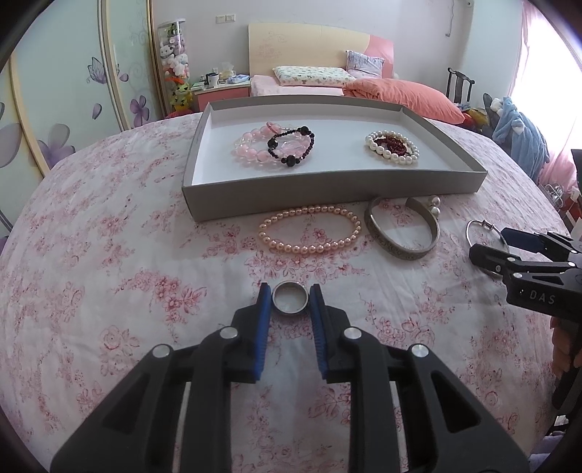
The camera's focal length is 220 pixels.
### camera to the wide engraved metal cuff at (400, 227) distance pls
6.6 inches.

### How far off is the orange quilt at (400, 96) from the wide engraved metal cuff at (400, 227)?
About 47.5 inches apart.

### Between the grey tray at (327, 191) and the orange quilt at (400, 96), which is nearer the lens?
The grey tray sits closer.

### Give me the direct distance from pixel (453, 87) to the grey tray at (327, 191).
I'd say 110.9 inches.

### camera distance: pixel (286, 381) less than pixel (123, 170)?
Yes

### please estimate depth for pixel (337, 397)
About 3.6 inches.

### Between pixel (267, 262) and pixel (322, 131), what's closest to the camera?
It's pixel (267, 262).

